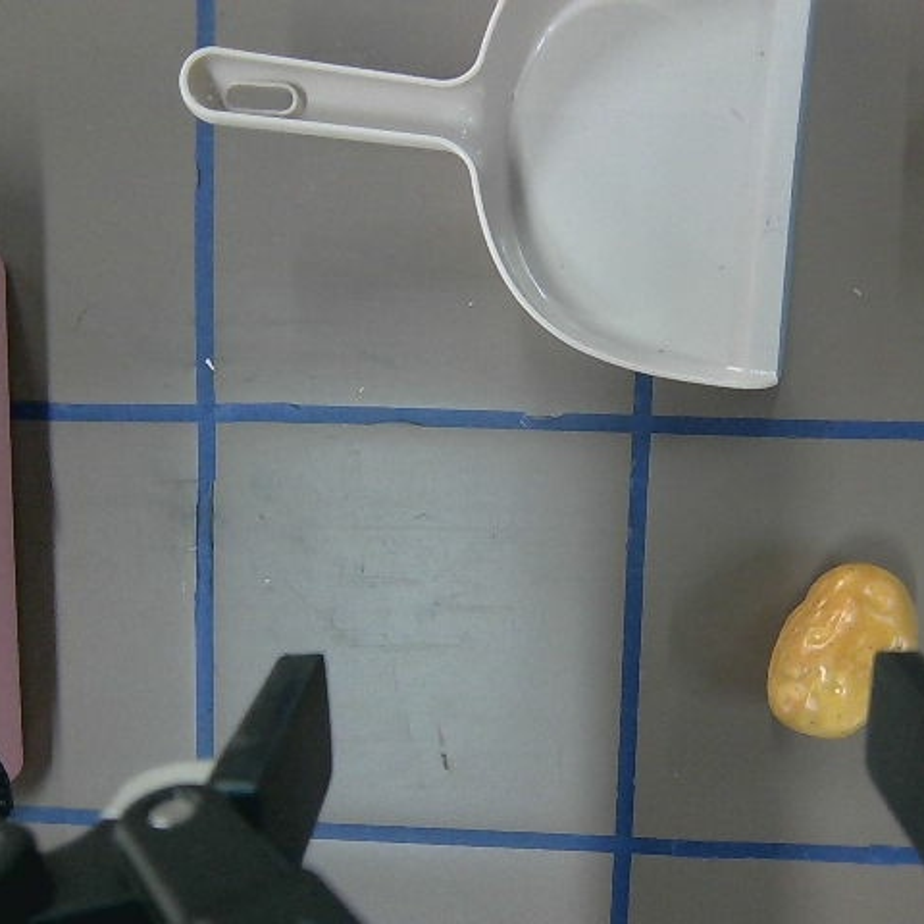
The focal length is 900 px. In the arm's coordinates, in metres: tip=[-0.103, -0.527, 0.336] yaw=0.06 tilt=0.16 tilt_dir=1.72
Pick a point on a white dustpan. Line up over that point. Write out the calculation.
White dustpan: at (653, 193)
Spot straight below the gripper: (578, 499)
Offset right in the picture ~ 0.040 m
Offset up in the picture ~ 0.161 m
Picture right, in the arm's axes = (cos(yaw), sin(yaw)) = (cos(0.06), sin(0.06)) = (0.998, 0.060)
Picture up, in the arm's axes = (-sin(yaw), cos(yaw)) = (-0.060, 0.998)
Move = offset right * picture right + offset up * picture up = 0.040 * (0.998, 0.060) + 0.161 * (-0.060, 0.998) = (0.030, 0.163) m
Target = tip + move = (-0.103, -0.527) + (0.030, 0.163) = (-0.073, -0.364) m
Distance to move = sqrt(0.030**2 + 0.163**2) = 0.166 m
Already lined up (within 0.02 m)? 0.166 >= 0.02, so no
